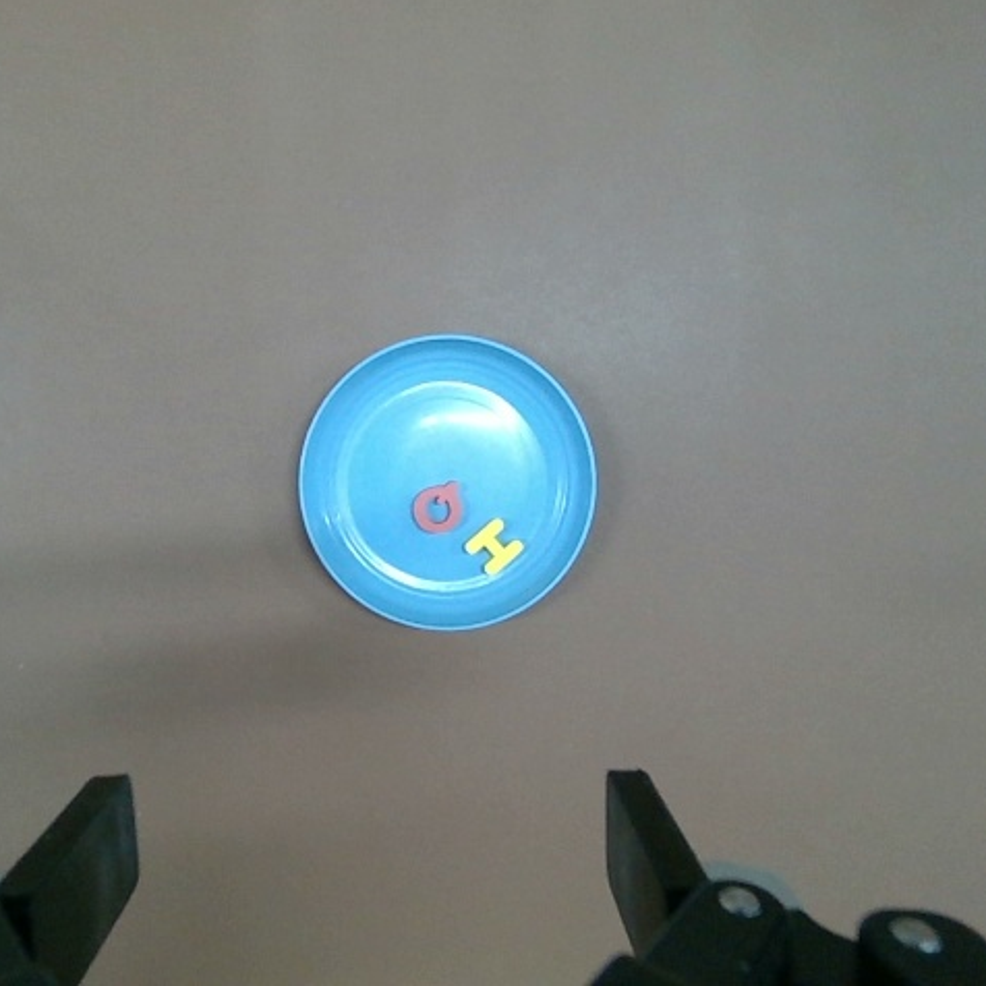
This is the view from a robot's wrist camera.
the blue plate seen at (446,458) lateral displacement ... 1.1 inches right
